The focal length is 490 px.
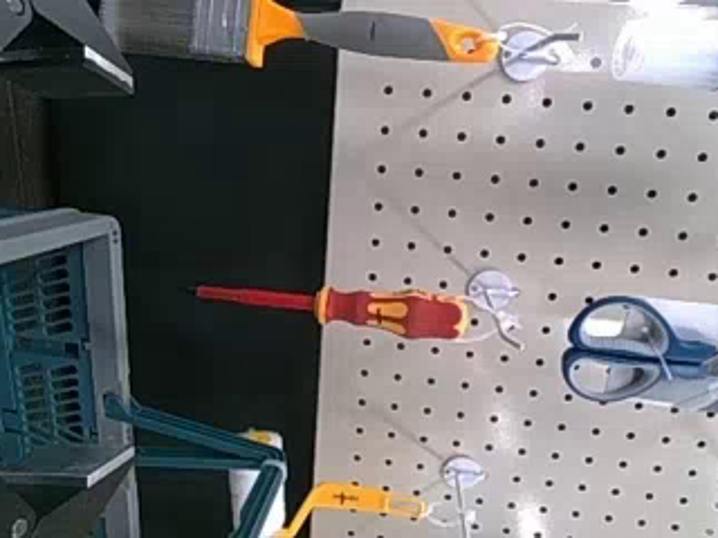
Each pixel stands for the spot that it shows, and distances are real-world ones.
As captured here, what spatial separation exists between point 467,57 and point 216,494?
0.456 m

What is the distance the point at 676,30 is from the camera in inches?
9.71

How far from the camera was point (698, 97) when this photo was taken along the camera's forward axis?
33.4 cm

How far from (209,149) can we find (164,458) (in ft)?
0.774

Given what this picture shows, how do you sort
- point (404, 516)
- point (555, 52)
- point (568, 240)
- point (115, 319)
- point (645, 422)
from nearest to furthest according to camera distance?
1. point (115, 319)
2. point (555, 52)
3. point (568, 240)
4. point (645, 422)
5. point (404, 516)

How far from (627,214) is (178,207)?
0.357 m

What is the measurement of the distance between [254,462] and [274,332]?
5.34 inches

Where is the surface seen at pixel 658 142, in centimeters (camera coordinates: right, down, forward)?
(21.6, -9.2, 34.5)

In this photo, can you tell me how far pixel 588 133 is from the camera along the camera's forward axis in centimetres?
35.0

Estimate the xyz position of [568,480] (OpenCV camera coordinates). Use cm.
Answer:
(18.6, 18.9, 42.4)

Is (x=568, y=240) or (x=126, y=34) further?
(x=568, y=240)

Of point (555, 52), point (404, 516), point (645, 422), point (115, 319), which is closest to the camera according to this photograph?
point (115, 319)

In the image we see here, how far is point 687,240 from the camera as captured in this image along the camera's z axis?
359 millimetres

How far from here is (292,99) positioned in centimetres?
38.2

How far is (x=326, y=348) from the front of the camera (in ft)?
1.385

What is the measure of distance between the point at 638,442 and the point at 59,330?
1.488ft

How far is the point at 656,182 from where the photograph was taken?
0.352 m

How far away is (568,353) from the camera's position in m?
0.305

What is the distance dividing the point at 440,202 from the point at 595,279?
135 millimetres

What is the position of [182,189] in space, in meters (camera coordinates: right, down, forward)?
(-0.146, -0.066, 0.407)

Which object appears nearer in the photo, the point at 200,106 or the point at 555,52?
the point at 555,52

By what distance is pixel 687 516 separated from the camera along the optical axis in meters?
0.418
